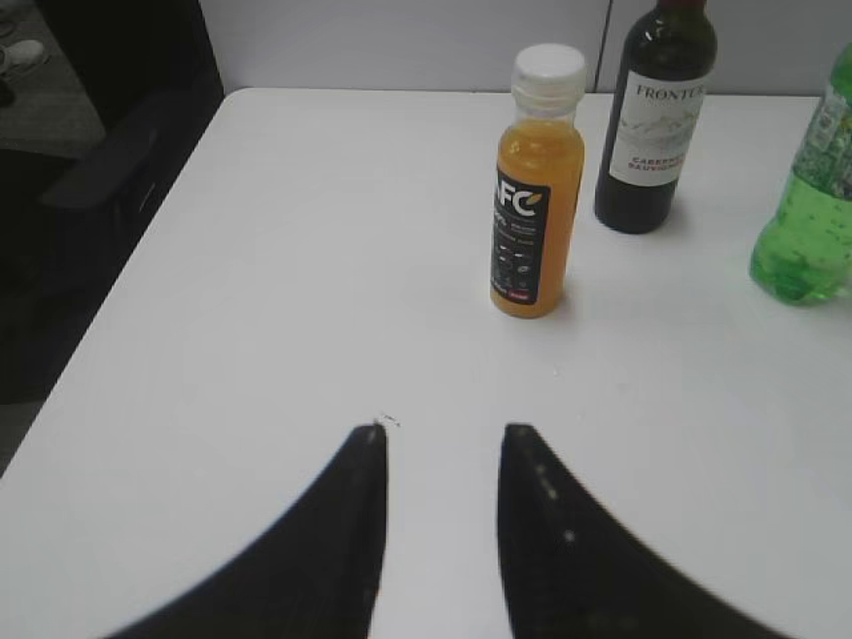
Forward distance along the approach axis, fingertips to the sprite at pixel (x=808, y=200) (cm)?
31.2
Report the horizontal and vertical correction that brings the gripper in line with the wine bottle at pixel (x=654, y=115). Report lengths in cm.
right: 15.0 and up: 3.4
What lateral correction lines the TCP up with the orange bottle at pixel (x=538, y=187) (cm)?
right: 5.9
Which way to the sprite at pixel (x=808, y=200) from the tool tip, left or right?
right
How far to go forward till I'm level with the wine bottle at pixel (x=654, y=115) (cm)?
36.9
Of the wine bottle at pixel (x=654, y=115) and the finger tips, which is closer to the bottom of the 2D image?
the finger tips
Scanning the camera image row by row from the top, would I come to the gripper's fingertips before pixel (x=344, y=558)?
yes
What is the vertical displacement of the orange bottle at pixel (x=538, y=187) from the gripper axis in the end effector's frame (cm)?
up: 0.1
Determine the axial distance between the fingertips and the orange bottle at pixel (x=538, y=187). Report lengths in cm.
28.2
